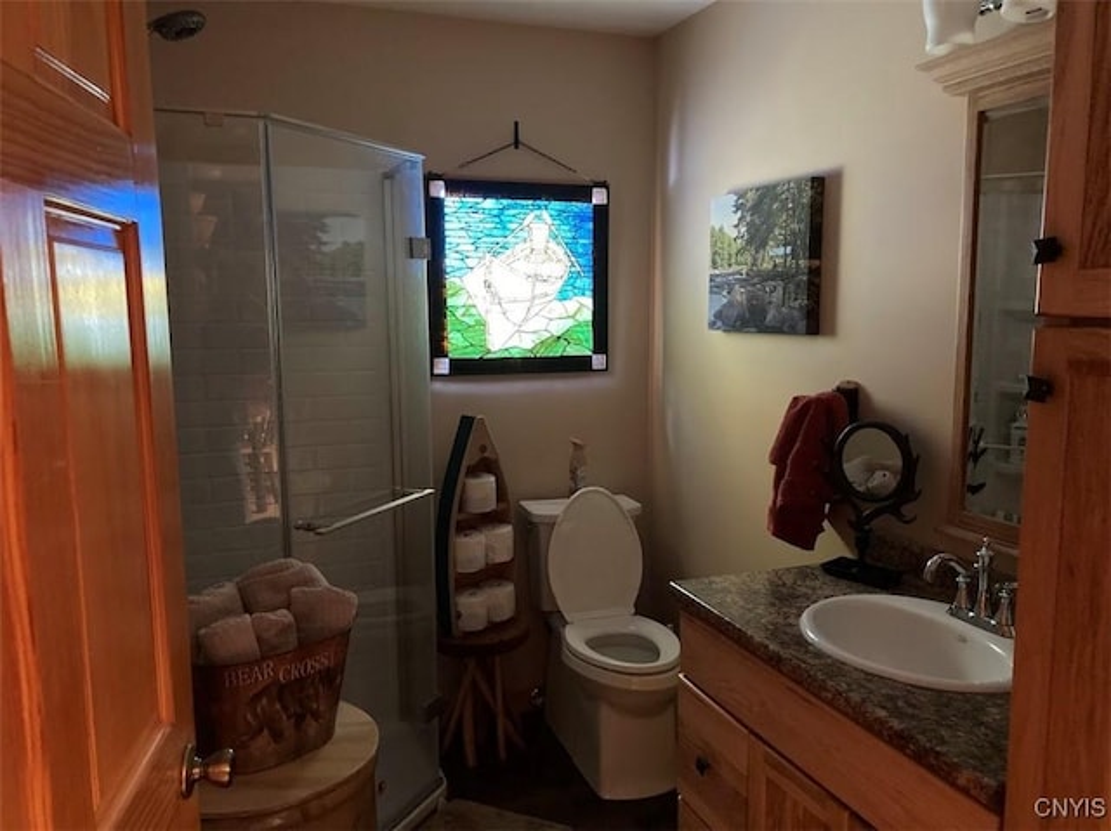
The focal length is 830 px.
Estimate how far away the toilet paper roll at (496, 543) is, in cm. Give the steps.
Edge pixels: (498, 523), (498, 564)
Actual span: about 14.4 cm
Span in the image = 564 - 523 = 41 px
Distance = focal length * actual span / span in the image = 830 * 14.4 / 41 = 291.5 cm
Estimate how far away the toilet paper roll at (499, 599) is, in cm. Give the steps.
Edge pixels: (499, 580), (499, 622)
Actual span: about 14.9 cm
Span in the image = 622 - 580 = 42 px
Distance = focal length * actual span / span in the image = 830 * 14.9 / 42 = 294.5 cm
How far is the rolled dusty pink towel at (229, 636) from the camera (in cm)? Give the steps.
Edge pixels: (199, 650), (256, 638)
Actual span: about 11.2 cm
Span in the image = sqrt((256 - 199)^2 + (650 - 638)^2) = 58 px
Distance = focal length * actual span / span in the image = 830 * 11.2 / 58 = 160.3 cm
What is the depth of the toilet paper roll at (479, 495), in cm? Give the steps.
Edge pixels: (479, 472), (479, 514)
Actual span: about 14.4 cm
Span in the image = 514 - 472 = 42 px
Distance = focal length * actual span / span in the image = 830 * 14.4 / 42 = 284.6 cm
